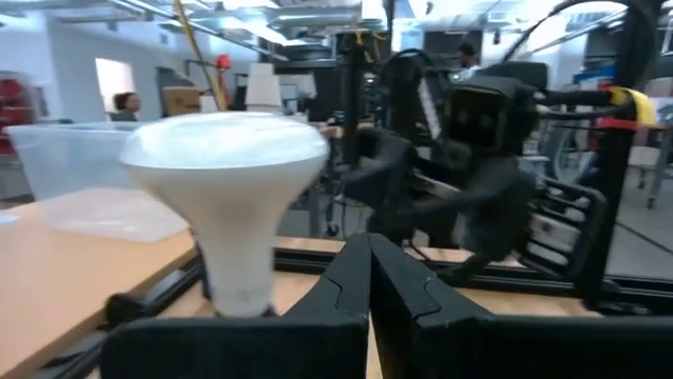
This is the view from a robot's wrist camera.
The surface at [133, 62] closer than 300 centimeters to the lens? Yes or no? No.
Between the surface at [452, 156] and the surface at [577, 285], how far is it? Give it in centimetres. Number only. 50.3
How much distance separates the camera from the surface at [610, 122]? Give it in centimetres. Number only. 52.6
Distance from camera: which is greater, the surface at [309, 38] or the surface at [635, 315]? surface at [309, 38]
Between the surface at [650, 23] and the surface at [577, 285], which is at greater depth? surface at [577, 285]
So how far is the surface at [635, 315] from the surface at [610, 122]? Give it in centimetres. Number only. 34.0
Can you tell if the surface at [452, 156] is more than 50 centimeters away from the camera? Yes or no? No.
